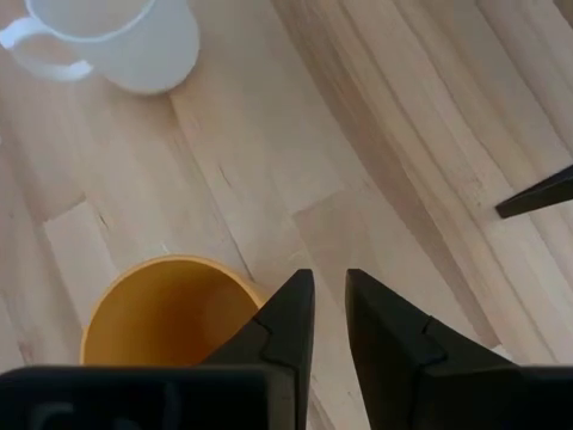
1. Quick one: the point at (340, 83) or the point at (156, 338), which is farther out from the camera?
The point at (340, 83) is further.
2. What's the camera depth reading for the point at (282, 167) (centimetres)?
Approximately 30.8cm.
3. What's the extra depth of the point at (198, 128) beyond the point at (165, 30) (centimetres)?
Around 6.1cm, I think.
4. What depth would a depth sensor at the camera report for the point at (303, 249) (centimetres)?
Its depth is about 30.0cm.
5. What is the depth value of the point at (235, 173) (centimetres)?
Approximately 31.0cm.
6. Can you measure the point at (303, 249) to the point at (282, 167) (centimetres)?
That's roughly 6.6cm.
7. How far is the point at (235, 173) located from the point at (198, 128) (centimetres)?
~4.9cm
